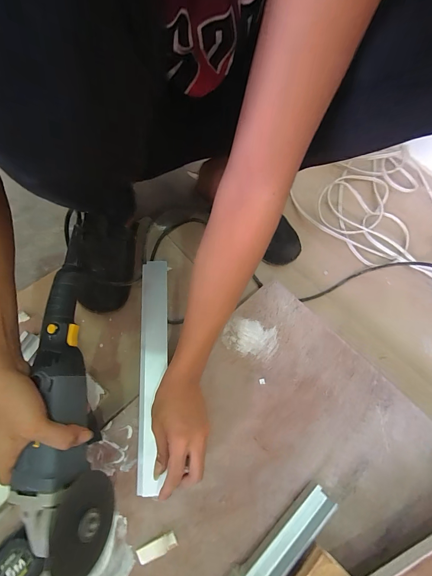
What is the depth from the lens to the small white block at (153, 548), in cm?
37.3
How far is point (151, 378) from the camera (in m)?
0.432
